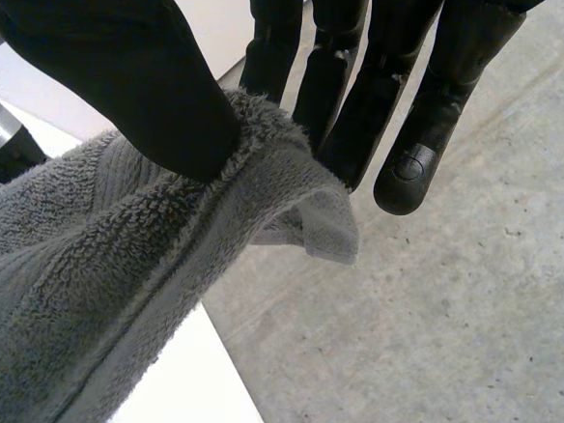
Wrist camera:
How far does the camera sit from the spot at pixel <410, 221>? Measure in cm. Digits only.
72.1
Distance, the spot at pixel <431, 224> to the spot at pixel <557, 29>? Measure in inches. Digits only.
17.7
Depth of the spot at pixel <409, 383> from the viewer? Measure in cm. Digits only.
64.5
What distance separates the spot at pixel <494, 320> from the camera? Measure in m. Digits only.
0.623
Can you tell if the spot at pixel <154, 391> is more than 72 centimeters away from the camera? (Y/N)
N
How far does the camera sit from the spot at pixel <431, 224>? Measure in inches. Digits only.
27.8
